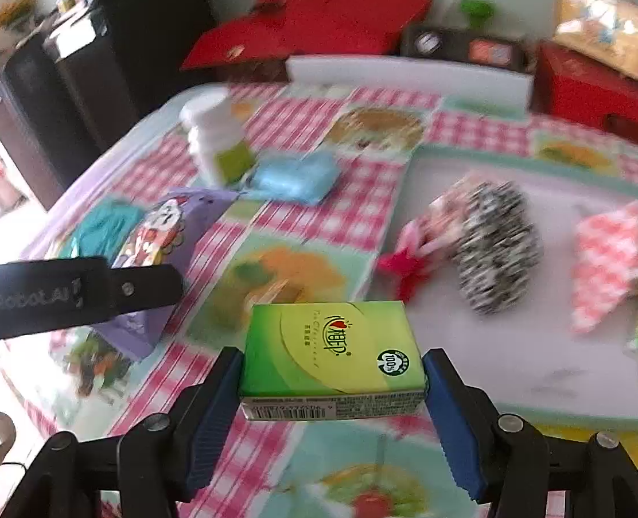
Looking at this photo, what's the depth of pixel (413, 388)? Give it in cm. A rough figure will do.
around 10cm
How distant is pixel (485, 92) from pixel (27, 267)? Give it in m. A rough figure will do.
around 0.55m
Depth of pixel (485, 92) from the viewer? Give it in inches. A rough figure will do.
around 17in
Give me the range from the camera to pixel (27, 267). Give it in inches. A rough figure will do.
around 3in
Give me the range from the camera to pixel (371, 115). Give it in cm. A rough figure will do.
around 42cm
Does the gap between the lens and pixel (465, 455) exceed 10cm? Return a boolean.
false
